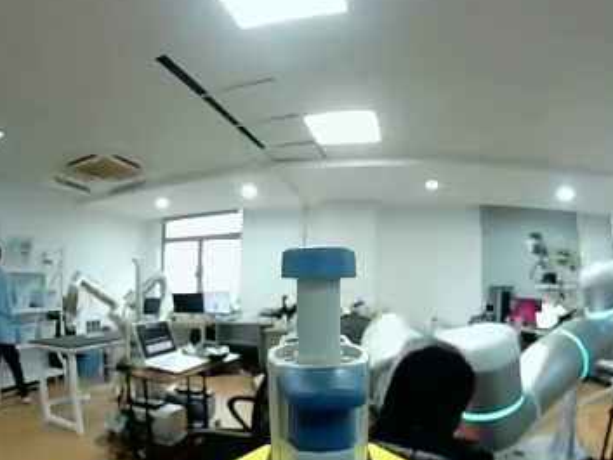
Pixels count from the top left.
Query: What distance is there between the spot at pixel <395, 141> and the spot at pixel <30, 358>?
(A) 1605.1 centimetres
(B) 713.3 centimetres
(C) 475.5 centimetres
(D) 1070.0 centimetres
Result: C
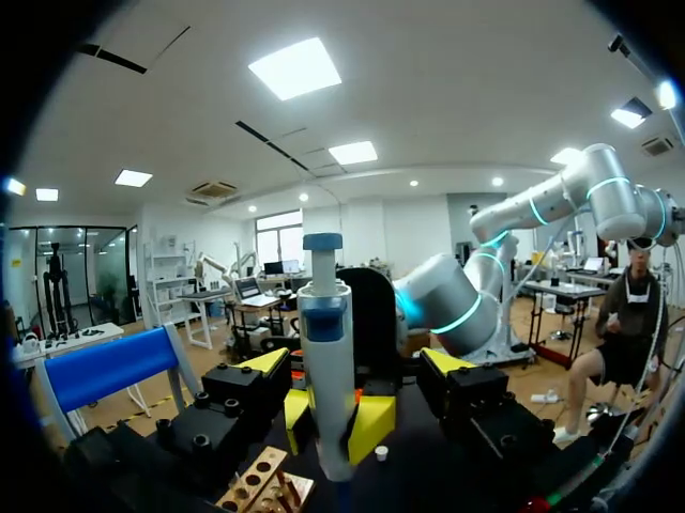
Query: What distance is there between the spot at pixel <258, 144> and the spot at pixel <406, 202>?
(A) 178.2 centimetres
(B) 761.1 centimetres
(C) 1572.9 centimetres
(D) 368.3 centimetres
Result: D
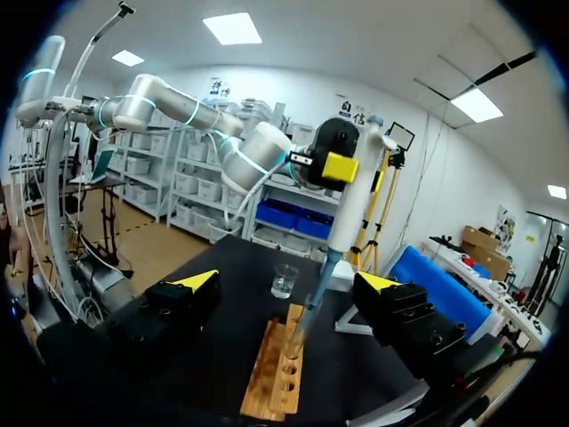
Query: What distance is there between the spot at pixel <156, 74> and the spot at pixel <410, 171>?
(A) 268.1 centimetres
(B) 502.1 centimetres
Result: B
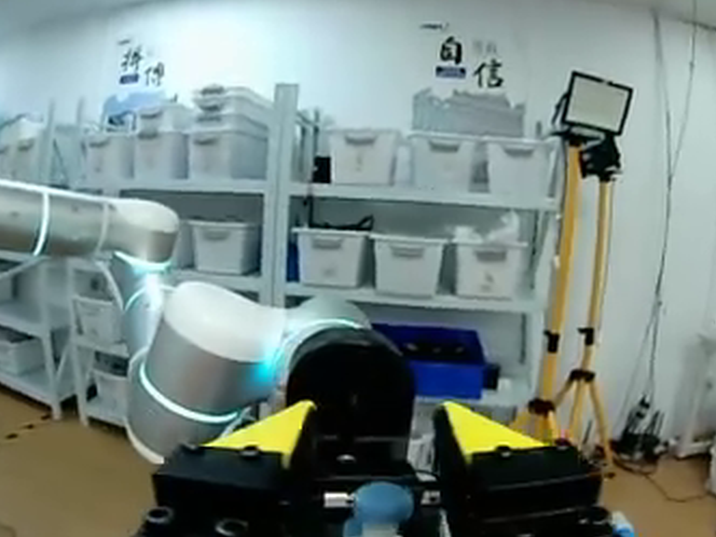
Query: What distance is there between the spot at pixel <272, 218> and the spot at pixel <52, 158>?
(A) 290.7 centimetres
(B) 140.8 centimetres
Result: B
